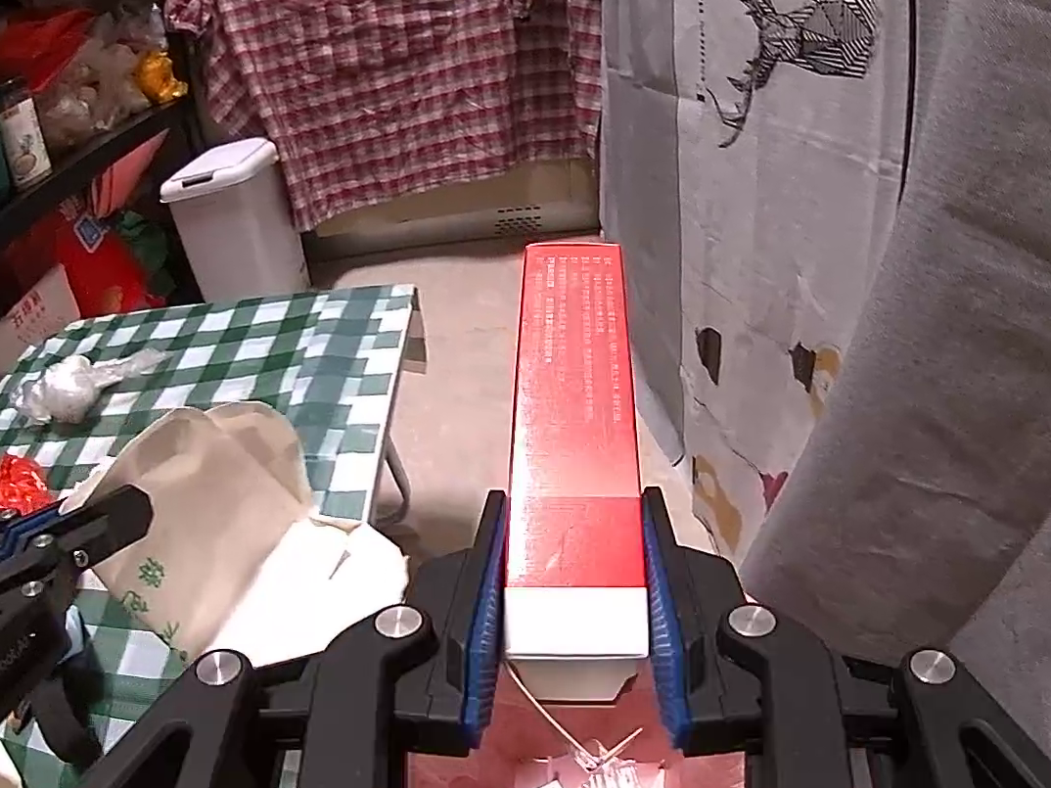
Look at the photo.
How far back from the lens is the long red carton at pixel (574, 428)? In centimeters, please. 11.9 centimeters
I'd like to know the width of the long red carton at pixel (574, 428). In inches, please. 1.0 inches
